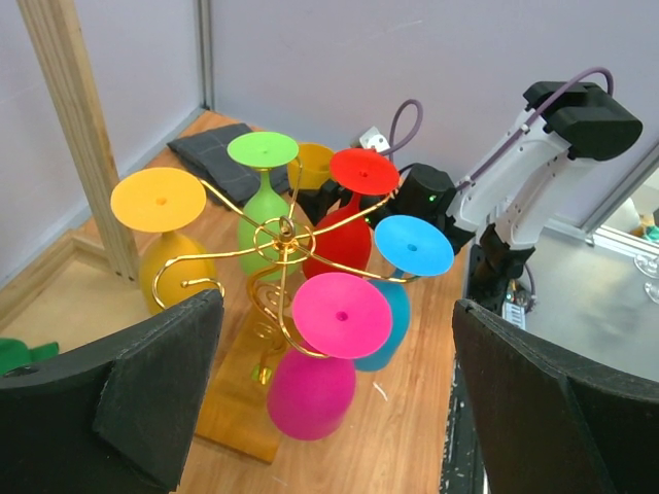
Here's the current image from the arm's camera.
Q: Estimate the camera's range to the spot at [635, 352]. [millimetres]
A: 768 mm
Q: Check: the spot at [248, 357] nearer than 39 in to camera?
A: yes
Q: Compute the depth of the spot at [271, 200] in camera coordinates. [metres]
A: 0.47 m
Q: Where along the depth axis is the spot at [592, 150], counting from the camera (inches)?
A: 20 in
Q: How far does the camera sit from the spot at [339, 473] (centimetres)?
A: 54 cm
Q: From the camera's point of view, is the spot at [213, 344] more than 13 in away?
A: no
